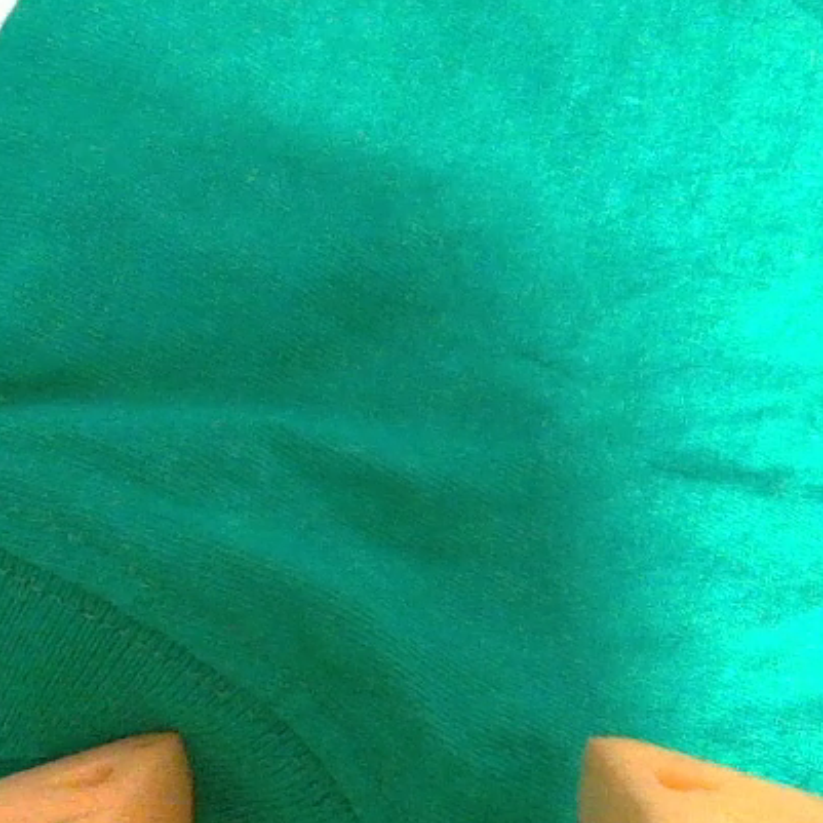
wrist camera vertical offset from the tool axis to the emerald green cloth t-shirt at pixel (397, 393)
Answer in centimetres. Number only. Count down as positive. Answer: -3
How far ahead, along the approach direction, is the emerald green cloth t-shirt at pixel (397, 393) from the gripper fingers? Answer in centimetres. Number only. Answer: 3
